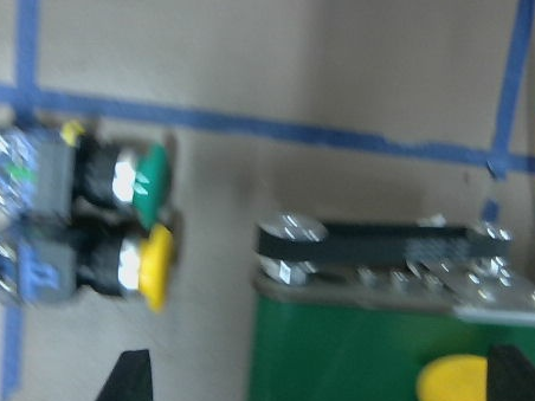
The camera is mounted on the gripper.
The yellow button at pixel (451, 385): does the gripper go up or down in its camera picture to point straight at it?
=> Down.
Suppose you drive the end effector forward by 9.3 centimetres. Would you still come up short of the yellow button at pixel (451, 385)? Yes or no?
=> No.
How far should you strafe to line up with the yellow button at pixel (451, 385) (centimeters)? Round it.
=> Right 6 centimetres.
